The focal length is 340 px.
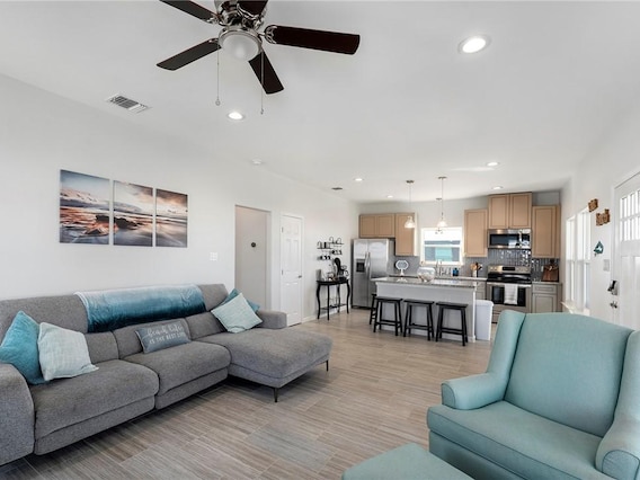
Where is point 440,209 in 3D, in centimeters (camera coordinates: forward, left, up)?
(845, -294, 77)

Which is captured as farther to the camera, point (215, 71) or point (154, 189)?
point (154, 189)

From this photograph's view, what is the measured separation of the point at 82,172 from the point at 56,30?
139 cm

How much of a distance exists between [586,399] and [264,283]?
15.0 feet

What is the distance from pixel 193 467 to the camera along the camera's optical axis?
2.15 metres

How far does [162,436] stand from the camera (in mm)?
2484

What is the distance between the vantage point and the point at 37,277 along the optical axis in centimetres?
279

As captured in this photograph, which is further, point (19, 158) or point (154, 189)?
point (154, 189)

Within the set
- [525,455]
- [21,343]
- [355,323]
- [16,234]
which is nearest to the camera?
[525,455]

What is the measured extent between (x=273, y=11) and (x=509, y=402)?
109 inches

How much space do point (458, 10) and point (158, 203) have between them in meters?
3.35

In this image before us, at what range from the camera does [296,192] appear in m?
6.39

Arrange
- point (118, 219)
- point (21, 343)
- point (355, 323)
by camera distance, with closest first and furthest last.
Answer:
point (21, 343) < point (118, 219) < point (355, 323)

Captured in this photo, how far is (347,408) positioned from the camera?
3.02 meters

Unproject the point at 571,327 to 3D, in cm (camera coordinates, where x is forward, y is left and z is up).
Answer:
(214, -154, -54)

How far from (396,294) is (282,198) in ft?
8.84

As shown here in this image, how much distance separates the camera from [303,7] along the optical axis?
1.87 m

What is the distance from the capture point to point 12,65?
2473 millimetres

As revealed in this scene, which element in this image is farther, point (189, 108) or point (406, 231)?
point (406, 231)

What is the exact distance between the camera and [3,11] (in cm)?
189

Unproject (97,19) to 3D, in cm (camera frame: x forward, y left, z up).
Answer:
(195, 133, 131)

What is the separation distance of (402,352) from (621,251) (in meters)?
2.68

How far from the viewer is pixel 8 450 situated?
6.07 feet
